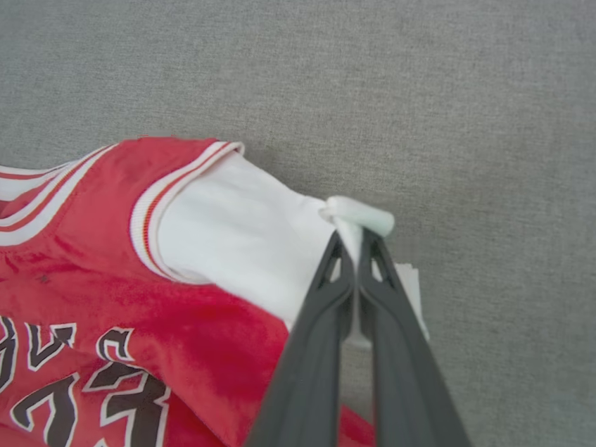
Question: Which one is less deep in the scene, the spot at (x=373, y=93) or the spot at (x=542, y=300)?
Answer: the spot at (x=542, y=300)

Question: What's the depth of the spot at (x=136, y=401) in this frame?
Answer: 17.1 centimetres

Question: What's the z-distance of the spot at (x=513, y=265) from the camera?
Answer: 16.0 centimetres

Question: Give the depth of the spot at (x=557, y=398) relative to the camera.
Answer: 14.8 centimetres

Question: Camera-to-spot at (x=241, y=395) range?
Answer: 15.0 centimetres

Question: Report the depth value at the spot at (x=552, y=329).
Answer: 15.2 centimetres

